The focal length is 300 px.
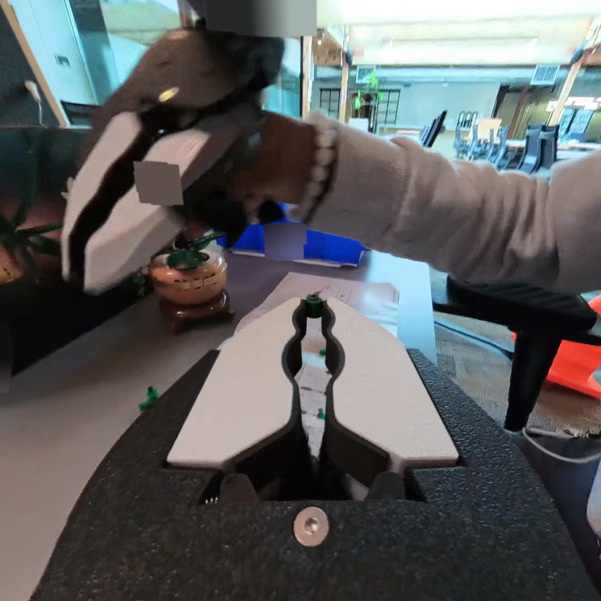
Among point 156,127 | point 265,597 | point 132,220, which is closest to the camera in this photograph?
point 265,597

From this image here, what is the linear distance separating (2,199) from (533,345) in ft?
2.023

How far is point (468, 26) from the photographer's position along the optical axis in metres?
5.215

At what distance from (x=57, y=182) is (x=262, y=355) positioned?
1.019ft

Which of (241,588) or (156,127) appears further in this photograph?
(156,127)

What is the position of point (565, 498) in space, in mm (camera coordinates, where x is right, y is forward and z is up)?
(235, 241, -177)

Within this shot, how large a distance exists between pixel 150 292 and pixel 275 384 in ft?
1.279

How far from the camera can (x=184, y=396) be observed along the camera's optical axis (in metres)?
0.079

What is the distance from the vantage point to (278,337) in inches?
3.97

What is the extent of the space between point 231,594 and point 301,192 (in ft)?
0.734

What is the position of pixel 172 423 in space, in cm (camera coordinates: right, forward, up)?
(-3.1, 7.2, -3.1)

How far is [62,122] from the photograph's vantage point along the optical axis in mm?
403

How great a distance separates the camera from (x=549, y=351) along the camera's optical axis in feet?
1.347

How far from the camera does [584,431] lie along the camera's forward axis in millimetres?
994

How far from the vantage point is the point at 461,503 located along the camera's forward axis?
0.052 meters

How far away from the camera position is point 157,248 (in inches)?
5.92

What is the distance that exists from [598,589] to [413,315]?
269mm

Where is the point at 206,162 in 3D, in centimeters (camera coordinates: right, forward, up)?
(-4.2, 14.2, 6.2)

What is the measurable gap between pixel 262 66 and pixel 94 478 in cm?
18.3

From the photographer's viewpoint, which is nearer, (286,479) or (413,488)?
(413,488)

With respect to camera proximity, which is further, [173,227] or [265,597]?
[173,227]

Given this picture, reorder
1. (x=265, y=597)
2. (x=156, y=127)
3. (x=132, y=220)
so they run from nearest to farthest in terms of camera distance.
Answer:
(x=265, y=597)
(x=132, y=220)
(x=156, y=127)

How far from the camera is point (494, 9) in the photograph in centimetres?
467.9
